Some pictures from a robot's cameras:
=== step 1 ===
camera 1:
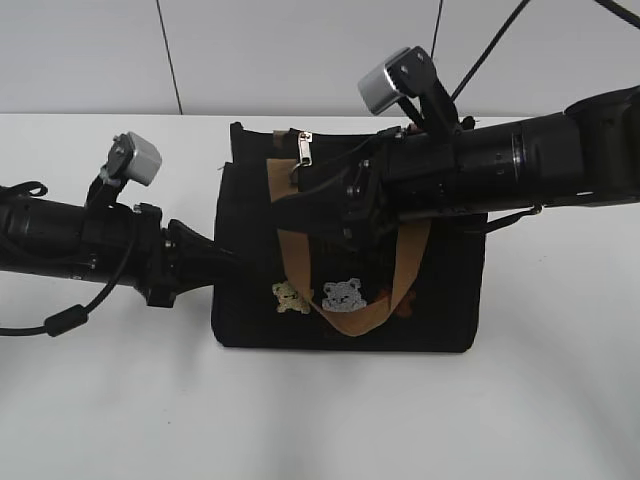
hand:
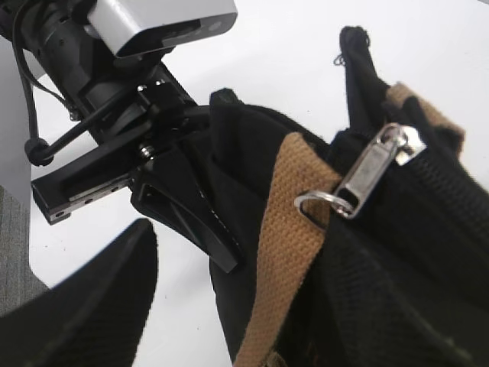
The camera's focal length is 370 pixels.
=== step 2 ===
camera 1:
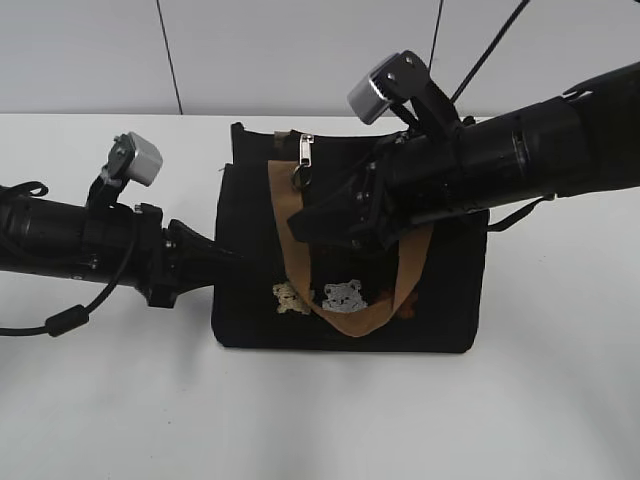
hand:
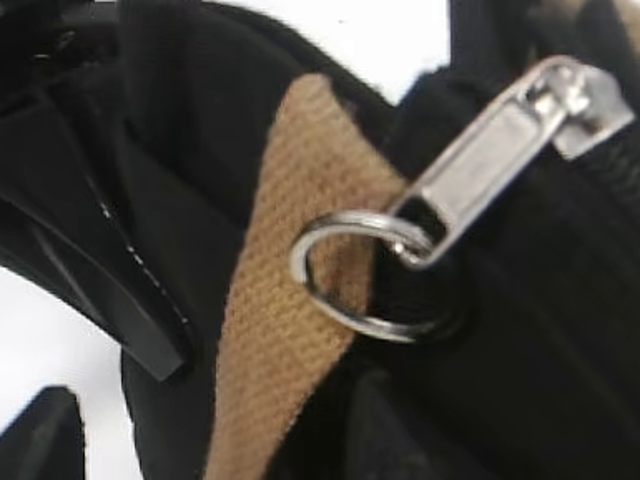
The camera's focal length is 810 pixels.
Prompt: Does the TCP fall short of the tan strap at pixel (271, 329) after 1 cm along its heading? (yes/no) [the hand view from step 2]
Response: yes

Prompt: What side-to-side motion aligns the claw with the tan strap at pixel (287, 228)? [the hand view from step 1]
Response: right: 1.9 cm

